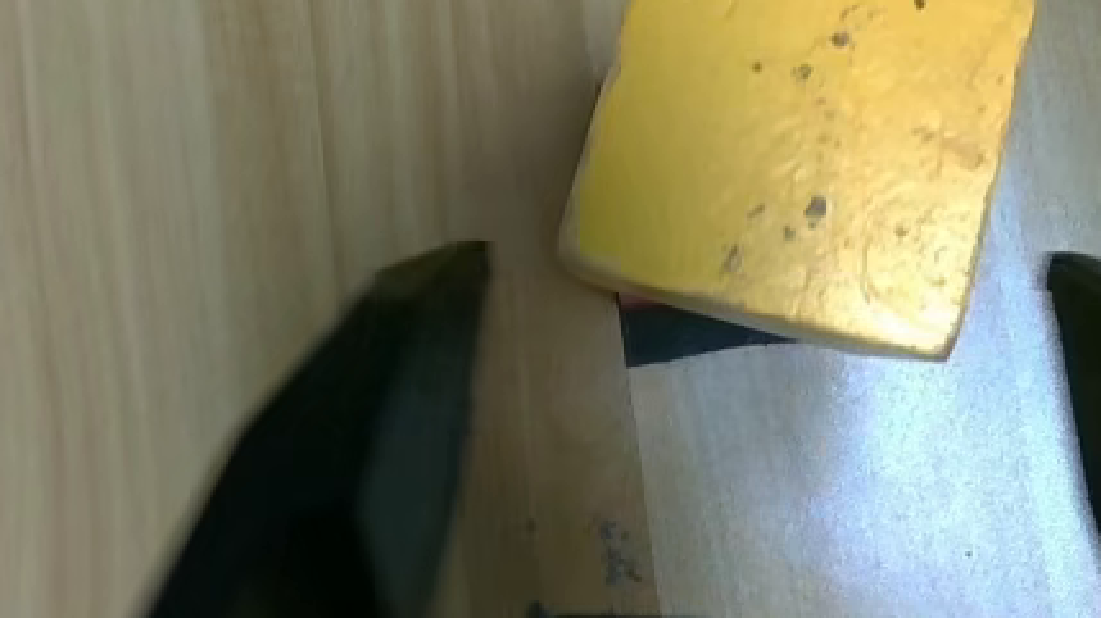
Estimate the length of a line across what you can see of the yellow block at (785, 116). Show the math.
Physical size ~ 3.7 cm
Opposite edges: (609, 70), (996, 172)
Size in the image = sqrt((996 - 609)**2 + (172 - 70)**2) = 400 px
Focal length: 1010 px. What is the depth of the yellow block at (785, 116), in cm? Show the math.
Distance from the camera = focal length * physical size / size in the image = 1010 * 3.7 / 400 = 9.3 cm
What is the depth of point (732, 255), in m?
0.09
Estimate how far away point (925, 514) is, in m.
0.21
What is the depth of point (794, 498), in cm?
20.9
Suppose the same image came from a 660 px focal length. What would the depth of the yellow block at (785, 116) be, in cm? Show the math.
Distance from the camera = focal length * physical size / size in the image = 660 * 3.7 / 400 = 6.1 cm
